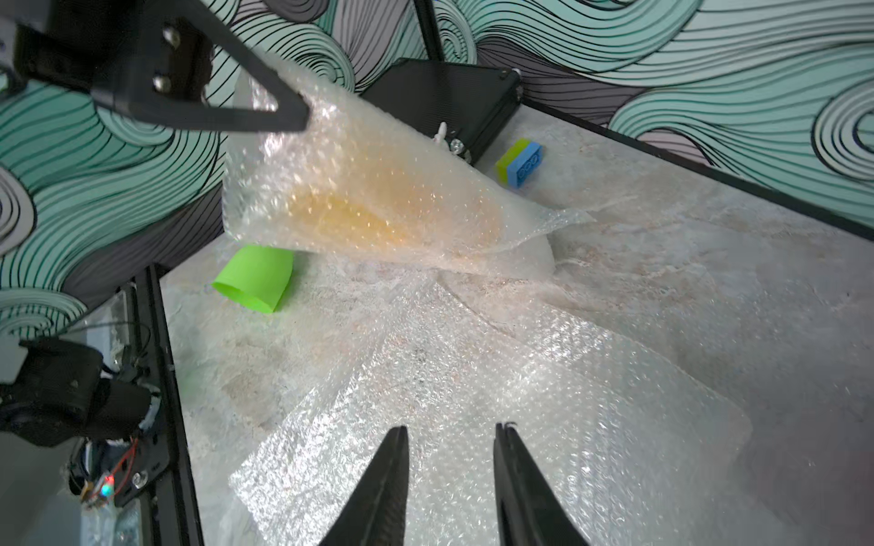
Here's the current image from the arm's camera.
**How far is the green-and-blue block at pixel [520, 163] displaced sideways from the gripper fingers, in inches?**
4.5 inches to the right

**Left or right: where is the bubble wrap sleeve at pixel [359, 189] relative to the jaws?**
left

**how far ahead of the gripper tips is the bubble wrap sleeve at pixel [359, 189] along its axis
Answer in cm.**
~13.8 centimetres

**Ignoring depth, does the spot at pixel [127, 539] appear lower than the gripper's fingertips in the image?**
yep

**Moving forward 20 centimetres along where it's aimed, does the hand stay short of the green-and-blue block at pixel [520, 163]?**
yep

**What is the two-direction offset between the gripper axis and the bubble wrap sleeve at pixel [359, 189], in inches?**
2.2 inches to the left, 1.7 inches up

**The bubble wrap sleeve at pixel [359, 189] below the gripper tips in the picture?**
nope

